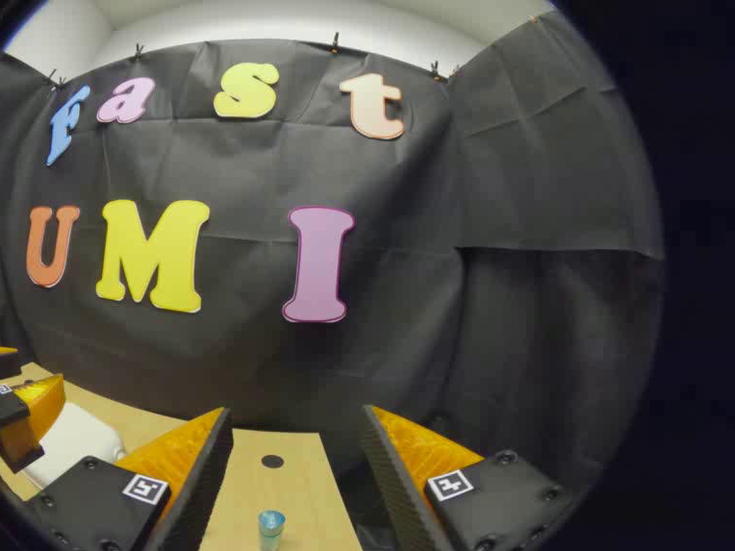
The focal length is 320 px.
Question: depth of pixel (x=459, y=409)
Report lengths in millimetres. Number only.
Answer: 885

Question: Checking: how far is pixel (x=412, y=209) from my camera right now (millimetres)? Number only.
Answer: 918

Question: What's the range from the camera to pixel (x=212, y=292) (millimetres)? Number only.
Answer: 725

Question: Find the real distance, not the image one, between pixel (x=331, y=340) and pixel (x=412, y=209). Report lengths in millimetres. Number only.
Answer: 486

Question: What is the distance between the camera and pixel (x=476, y=380) (millimetres)? Number only.
Answer: 868

Question: Estimate the camera's range to pixel (x=331, y=340). Report lengths in millimetres. Number only.
Answer: 821

